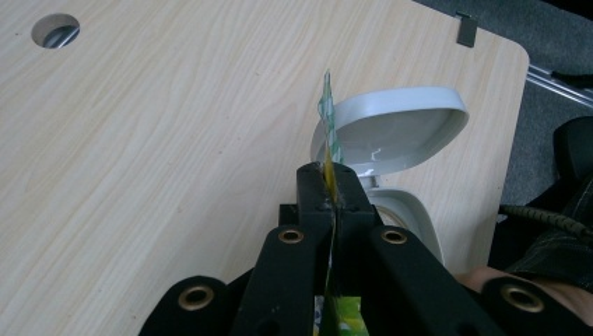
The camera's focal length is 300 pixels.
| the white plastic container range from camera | 0.16 m. |
